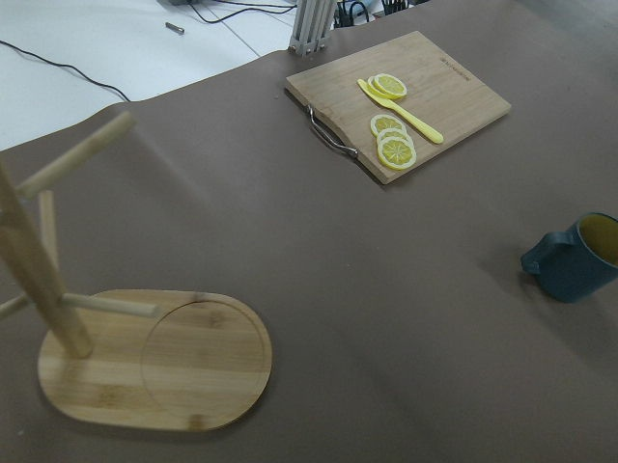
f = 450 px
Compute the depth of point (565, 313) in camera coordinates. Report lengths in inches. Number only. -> 22.7
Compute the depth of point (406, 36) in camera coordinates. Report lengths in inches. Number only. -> 33.3
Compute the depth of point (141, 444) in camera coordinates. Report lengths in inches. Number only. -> 15.8
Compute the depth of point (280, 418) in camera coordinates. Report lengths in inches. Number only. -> 17.2
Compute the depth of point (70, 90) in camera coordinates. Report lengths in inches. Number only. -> 30.1
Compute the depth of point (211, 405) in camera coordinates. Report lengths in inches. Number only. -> 16.7
